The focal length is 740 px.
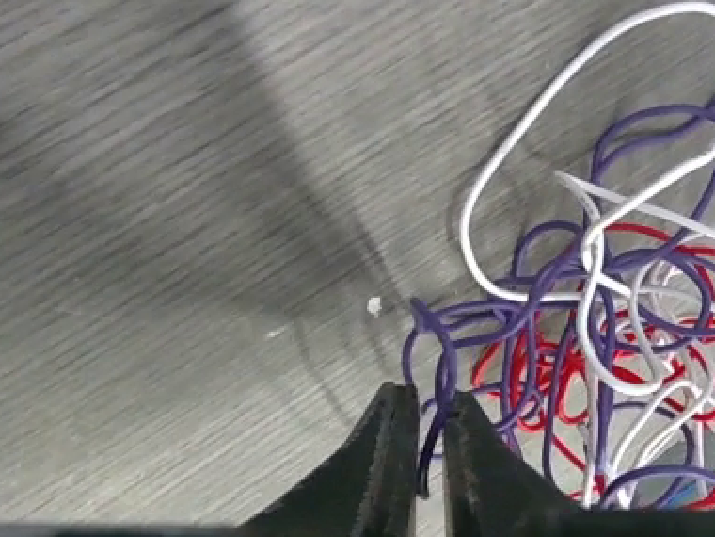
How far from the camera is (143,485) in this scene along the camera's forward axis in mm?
153

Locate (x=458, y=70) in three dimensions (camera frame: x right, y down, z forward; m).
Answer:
(0.018, -0.035, 0.131)

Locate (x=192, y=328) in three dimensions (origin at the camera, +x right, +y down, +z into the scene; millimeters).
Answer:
(-29, 11, 135)

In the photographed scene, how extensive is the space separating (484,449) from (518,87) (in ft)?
0.238

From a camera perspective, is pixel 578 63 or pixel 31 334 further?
pixel 578 63

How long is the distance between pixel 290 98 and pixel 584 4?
0.060 m

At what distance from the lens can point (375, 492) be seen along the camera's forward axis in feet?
0.287

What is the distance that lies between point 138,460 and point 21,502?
0.021m

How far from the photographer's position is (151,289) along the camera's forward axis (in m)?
0.126

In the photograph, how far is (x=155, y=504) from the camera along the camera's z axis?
15.8cm

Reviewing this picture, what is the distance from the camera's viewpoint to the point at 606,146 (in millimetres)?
162

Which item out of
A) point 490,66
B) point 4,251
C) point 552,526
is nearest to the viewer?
point 552,526

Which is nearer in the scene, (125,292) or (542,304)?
(125,292)

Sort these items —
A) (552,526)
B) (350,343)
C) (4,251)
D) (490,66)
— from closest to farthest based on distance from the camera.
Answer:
(552,526) < (4,251) < (490,66) < (350,343)

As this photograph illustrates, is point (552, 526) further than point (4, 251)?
No

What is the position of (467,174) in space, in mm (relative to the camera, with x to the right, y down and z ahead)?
(22, -19, 147)

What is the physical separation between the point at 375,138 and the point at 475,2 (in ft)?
0.092

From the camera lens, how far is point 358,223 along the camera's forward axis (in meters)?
0.140

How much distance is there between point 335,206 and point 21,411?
2.47 inches

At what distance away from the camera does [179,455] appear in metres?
0.153

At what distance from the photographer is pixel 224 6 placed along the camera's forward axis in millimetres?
105

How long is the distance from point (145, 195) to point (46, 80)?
0.073ft

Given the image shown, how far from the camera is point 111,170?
0.363 feet
